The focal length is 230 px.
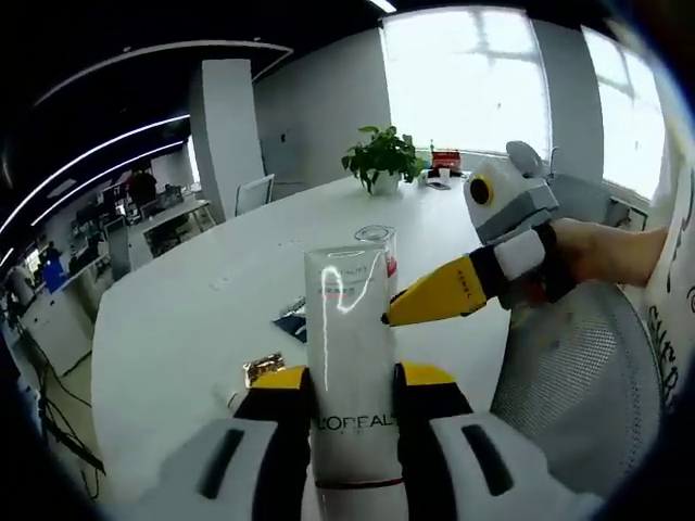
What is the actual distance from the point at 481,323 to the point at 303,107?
11.143 feet

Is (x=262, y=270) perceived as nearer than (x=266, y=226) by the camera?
Yes

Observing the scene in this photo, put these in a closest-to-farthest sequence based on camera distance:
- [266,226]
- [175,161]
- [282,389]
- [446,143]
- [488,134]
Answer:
1. [282,389]
2. [266,226]
3. [488,134]
4. [446,143]
5. [175,161]

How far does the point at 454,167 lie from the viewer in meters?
1.437

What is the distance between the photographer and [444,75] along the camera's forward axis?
1654 mm

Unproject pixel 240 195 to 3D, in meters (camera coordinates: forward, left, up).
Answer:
(1.091, 0.599, 0.341)

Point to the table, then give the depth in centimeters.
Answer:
(196, 315), 39.7 centimeters

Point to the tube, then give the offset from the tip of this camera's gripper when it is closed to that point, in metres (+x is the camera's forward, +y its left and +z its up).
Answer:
(348, 347), offset (-0.019, 0.000, 0.008)

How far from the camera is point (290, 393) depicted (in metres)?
0.079

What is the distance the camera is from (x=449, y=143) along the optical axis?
6.708 ft

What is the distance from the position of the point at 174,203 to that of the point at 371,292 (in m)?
3.930

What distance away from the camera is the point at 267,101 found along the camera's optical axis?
115.60 inches

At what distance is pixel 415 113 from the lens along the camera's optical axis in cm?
206.9

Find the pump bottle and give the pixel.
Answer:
(379, 251)

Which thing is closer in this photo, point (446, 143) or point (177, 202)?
point (446, 143)

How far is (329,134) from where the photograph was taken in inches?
106.20

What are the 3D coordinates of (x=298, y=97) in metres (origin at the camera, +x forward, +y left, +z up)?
(2.639, 0.785, 2.349)

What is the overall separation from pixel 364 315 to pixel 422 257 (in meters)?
0.419

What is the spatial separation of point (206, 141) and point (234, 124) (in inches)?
16.38

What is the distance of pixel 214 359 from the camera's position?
295 millimetres
